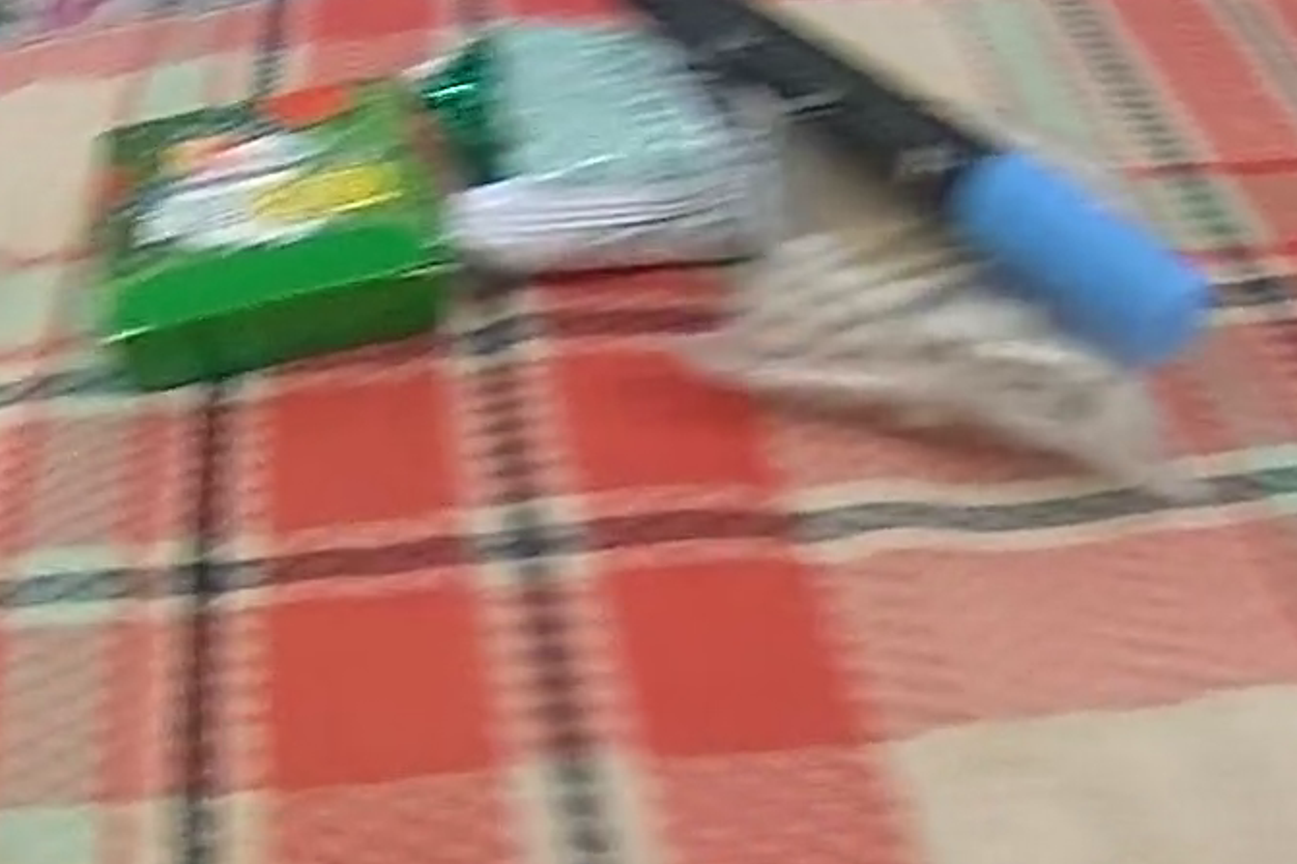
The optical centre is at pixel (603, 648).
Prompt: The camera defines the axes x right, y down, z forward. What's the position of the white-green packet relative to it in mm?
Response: [11, -70, 234]

